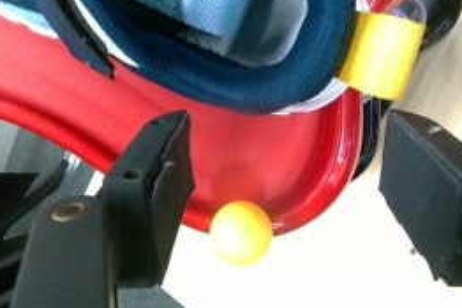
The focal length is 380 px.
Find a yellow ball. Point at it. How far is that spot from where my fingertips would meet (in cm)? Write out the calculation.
Where the fingertips would meet: at (283, 139), depth ≈ 11.4 cm
Yellow ball: at (240, 233), depth ≈ 18.0 cm
Forward = object depth - fingertip depth = 18.0 - 11.4 = 6.6 cm
Right of the fingertips ≈ -1.4 cm
Down from the fingertips ≈ 4.8 cm
Total distance = √(forward² + right² + down²) = √(6.6² + (-1.4)² + 4.8²) = 8.3 cm
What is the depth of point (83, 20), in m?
0.113
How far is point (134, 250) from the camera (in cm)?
7.4
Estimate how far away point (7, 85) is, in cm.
19.6
